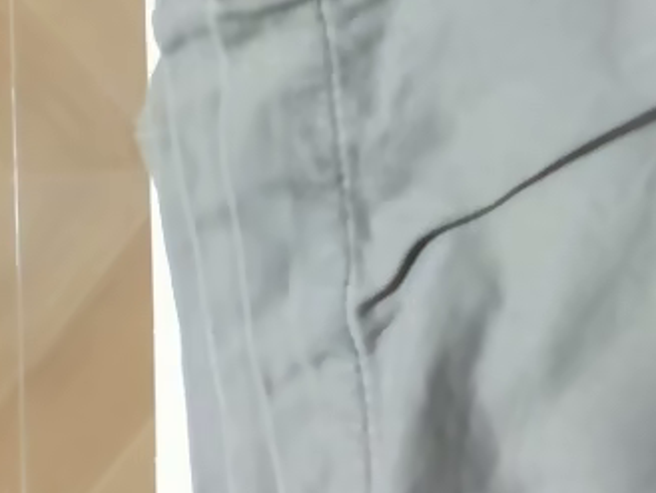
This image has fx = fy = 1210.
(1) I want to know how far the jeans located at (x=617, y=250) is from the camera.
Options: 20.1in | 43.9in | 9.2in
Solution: 9.2in
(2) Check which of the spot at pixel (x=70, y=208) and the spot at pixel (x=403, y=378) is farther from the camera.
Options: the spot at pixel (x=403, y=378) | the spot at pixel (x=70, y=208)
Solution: the spot at pixel (x=70, y=208)
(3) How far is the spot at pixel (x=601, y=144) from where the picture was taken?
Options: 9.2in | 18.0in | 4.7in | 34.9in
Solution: 9.2in
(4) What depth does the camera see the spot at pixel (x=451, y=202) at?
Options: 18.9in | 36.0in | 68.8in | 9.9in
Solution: 9.9in
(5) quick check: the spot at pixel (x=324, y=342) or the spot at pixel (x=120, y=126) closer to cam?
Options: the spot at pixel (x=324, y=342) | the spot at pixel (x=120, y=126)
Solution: the spot at pixel (x=324, y=342)
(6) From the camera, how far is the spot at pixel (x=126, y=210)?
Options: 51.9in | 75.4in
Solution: 51.9in
